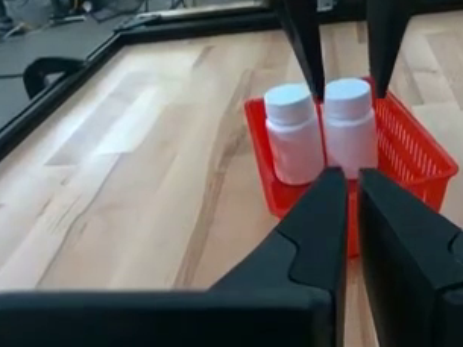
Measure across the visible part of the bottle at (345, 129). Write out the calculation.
Real size ≈ 3.8 cm
Opposite edges: (323, 131), (375, 127)
Apparent size = √((375 - 323)² + (131 - 127)²) = 52 px
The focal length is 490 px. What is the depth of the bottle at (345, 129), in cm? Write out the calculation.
Distance = focal length × real size / apparent size = 490 × 3.8 / 52 = 35.8 cm
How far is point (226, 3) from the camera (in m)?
0.817
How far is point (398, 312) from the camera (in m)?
0.073
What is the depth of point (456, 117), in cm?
45.8
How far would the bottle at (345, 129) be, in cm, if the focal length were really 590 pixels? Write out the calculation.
Distance = focal length × real size / apparent size = 590 × 3.8 / 52 = 43.1 cm
